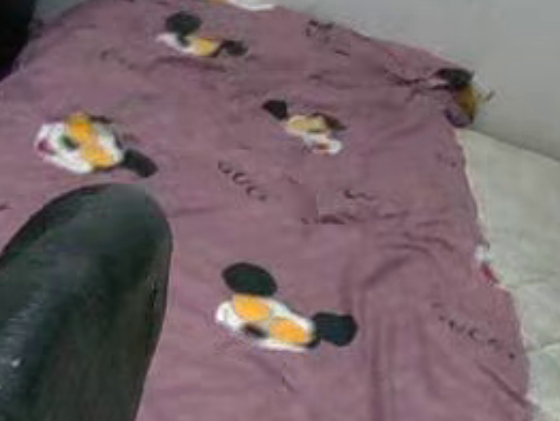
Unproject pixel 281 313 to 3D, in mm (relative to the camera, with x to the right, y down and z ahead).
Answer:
(3, 94, 806)

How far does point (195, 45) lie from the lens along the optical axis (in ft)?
4.220

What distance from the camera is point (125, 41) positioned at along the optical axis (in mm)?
1233

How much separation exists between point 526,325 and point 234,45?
0.629 metres

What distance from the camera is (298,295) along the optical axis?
2.747 ft

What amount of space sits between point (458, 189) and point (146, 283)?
3.691 ft

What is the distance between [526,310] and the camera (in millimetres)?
978

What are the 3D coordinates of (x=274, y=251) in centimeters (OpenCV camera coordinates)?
(-0.3, 4.2, 89.5)

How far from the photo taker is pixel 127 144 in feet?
3.274

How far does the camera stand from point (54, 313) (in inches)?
2.89

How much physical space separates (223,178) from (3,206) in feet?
0.804

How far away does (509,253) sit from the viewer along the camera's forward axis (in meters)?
1.100

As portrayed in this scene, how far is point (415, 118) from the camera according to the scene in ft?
4.412

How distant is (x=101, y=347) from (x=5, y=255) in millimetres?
12

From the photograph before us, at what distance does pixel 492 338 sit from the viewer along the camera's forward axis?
2.872ft

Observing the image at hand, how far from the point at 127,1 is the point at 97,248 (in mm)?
1320

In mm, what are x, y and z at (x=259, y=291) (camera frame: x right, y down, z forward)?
(-17, 77, 829)

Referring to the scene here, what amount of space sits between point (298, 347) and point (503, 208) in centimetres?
56.7
